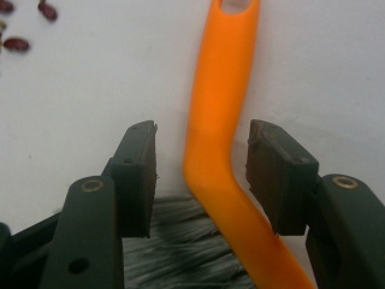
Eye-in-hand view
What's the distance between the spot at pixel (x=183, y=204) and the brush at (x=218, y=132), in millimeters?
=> 38 mm
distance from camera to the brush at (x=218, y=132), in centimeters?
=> 10 cm
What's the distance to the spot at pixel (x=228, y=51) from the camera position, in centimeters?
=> 12 cm
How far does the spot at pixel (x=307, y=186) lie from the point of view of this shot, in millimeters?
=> 72 mm
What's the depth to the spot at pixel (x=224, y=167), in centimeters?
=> 9 cm
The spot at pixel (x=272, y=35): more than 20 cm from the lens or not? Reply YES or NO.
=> NO
